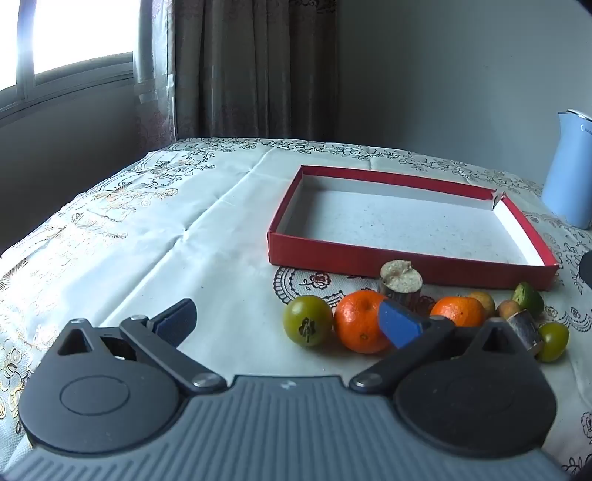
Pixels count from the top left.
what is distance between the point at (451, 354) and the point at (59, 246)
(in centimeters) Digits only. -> 39.7
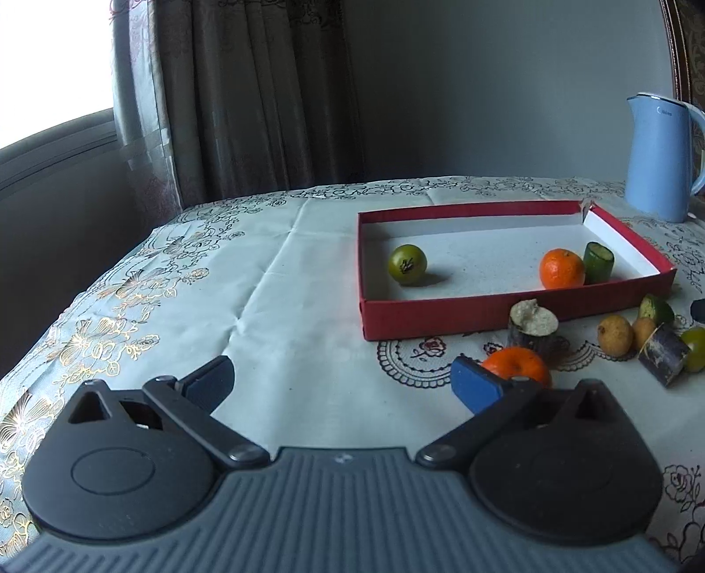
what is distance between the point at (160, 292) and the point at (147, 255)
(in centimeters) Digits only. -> 16.5
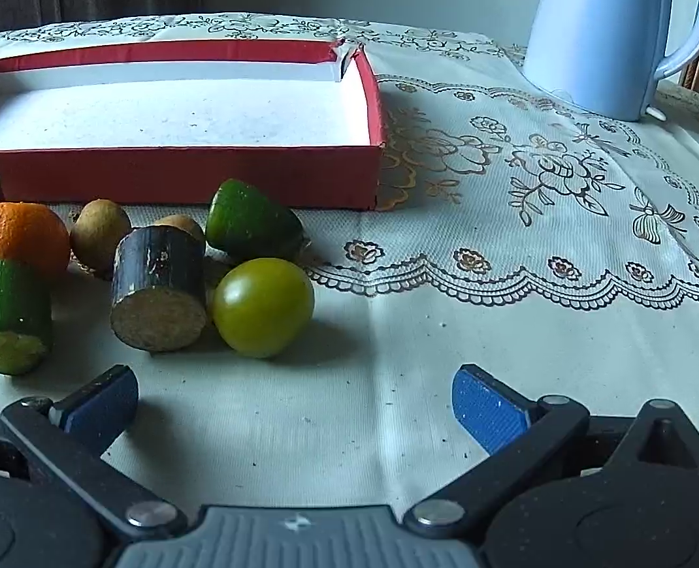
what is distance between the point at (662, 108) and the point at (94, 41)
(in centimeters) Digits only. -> 69.5
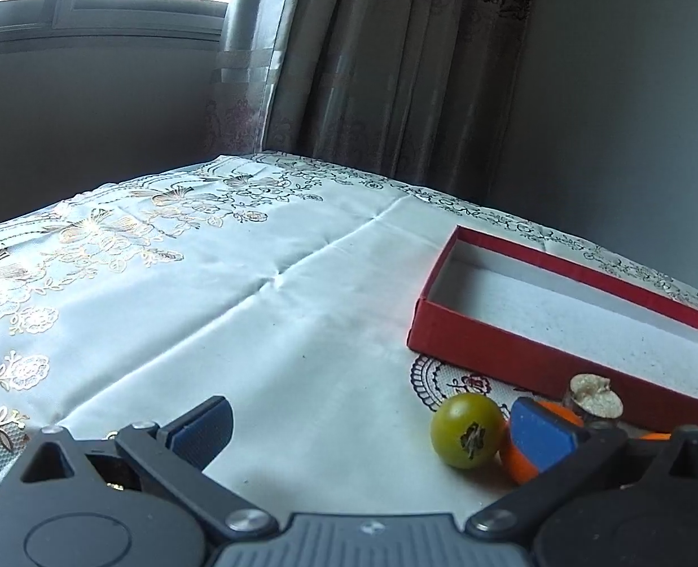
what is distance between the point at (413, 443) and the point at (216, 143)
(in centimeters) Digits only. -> 74.9
